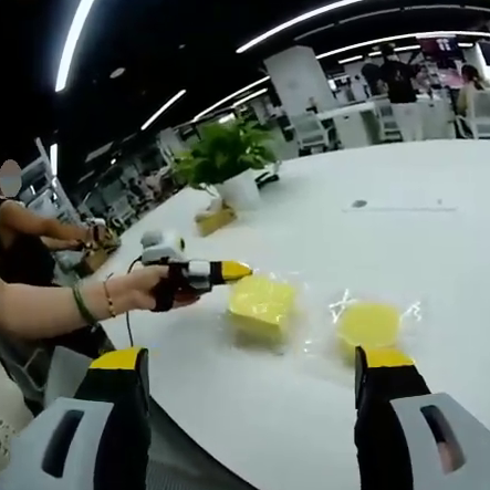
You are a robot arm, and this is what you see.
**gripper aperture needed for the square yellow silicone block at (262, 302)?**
91 mm

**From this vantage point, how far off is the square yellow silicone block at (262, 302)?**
337 mm

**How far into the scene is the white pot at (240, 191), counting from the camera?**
795 mm

